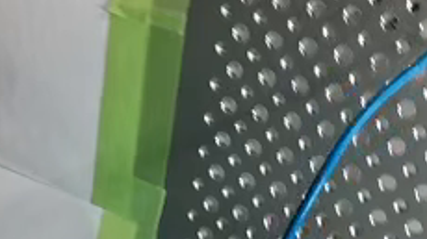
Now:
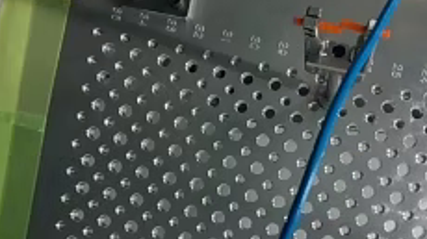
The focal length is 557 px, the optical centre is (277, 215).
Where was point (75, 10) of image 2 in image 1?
out of view
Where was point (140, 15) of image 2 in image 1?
out of view
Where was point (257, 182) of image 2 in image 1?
out of view
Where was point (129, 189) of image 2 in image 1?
[285, 107]
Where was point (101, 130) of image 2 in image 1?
[252, 29]
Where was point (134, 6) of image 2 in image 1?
out of view
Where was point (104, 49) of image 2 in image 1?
out of view
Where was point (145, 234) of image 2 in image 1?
[304, 165]
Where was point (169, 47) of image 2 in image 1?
out of view
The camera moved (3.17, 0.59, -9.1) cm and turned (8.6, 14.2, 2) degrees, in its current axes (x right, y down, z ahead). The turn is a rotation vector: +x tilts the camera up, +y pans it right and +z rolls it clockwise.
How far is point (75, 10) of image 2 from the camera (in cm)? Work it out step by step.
Match in image 1: out of view, so can't triangulate
Depth by eye ≈ 39.6 cm
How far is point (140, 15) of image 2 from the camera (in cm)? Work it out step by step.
Match in image 1: out of view, so can't triangulate
Depth by eye ≈ 39.3 cm
